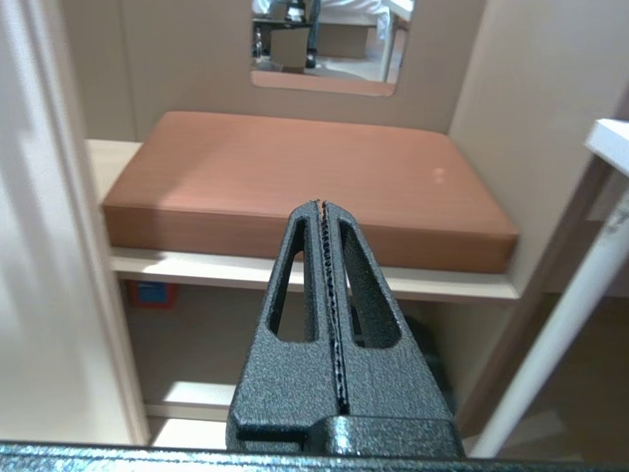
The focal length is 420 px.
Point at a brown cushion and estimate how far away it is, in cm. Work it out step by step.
Position in the image: (310, 177)
Opposite edges: (118, 176), (498, 204)
Size in the image = √((498 − 118)² + (204 − 176)²) = 381 px
Physical size ≈ 66.8 cm
Depth = focal length × physical size / size in the image = 420 × 66.8 / 381 = 73.6 cm
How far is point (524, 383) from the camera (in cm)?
69.6
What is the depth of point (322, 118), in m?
1.02
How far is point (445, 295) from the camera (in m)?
0.68
